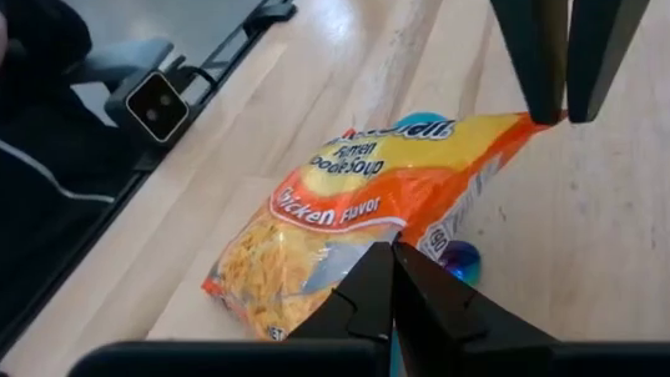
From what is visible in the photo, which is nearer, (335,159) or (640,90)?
(335,159)

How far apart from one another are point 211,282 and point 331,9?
0.321 m

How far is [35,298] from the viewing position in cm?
26.5

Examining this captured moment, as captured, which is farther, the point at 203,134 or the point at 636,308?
the point at 203,134

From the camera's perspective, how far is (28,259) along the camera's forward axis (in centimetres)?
56.5

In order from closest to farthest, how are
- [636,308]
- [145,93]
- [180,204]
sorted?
1. [636,308]
2. [180,204]
3. [145,93]

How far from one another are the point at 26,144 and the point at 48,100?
102mm

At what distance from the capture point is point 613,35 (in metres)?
0.093

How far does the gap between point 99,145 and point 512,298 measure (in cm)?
73.0

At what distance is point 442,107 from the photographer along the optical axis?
257 mm

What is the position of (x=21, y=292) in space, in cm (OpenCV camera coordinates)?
(-40.5, 13.5, 53.4)

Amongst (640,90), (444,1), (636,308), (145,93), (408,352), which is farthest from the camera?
(444,1)

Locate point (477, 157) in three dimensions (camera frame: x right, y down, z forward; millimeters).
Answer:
(42, -9, 118)

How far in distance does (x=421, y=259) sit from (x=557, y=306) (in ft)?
0.322

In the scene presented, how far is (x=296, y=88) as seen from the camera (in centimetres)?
33.3

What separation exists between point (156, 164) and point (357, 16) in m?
0.226

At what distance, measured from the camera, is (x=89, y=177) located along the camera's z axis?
2.173ft

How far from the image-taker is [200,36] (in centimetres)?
265.3

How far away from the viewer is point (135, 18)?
3237mm

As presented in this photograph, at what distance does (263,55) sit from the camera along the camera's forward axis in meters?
0.392

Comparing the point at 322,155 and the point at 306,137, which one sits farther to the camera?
the point at 306,137

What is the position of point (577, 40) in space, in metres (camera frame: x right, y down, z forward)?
(0.059, -0.036, 0.096)
